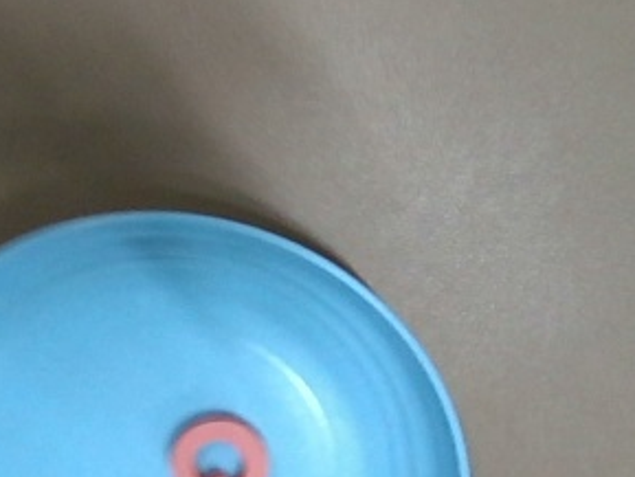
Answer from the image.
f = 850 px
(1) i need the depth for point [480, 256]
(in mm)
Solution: Point [480, 256] sits about 286 mm away.
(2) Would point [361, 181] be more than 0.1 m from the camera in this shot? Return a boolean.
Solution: True
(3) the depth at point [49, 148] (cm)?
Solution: Point [49, 148] sits about 26.7 cm away.
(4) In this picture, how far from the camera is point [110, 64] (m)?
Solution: 0.264 m.
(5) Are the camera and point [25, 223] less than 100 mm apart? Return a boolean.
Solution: False
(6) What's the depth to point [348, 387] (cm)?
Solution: It's about 28.2 cm away.
